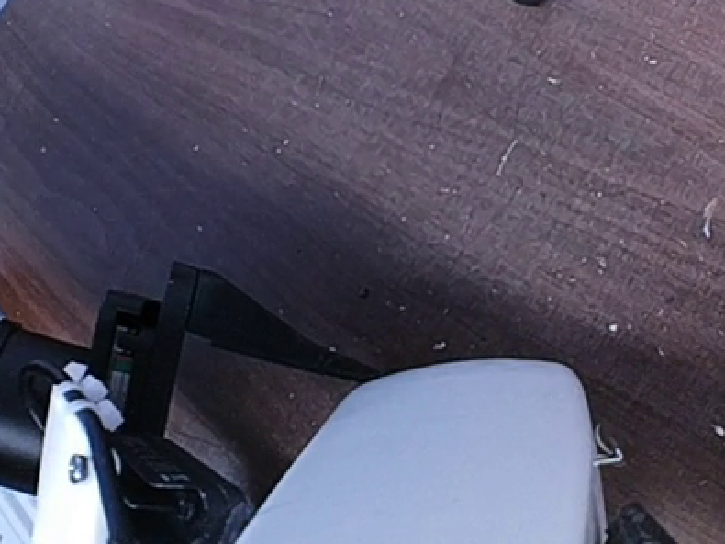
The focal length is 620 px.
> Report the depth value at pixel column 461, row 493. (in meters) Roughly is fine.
0.09 m
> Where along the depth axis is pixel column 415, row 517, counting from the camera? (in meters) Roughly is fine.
0.08 m
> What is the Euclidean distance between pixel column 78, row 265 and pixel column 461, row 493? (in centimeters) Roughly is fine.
33 cm
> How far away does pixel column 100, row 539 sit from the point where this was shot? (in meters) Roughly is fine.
0.12 m
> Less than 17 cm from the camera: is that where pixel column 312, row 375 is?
No
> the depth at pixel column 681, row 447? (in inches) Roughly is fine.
8 in
